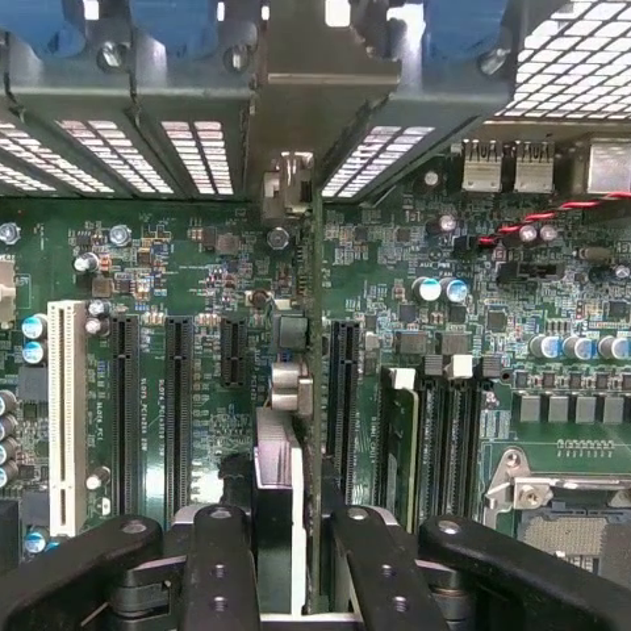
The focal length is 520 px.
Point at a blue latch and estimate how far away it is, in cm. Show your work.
Pixel: (49, 25)
Edge pixels: (3, 28), (84, 28)
Apparent size = 84 - 3 = 81 px
Real size ≈ 1.1 cm
Depth = focal length * real size / apparent size = 520 * 1.1 / 81 = 7.1 cm
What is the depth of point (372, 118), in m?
0.094
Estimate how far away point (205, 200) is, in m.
0.191
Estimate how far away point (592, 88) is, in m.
0.131
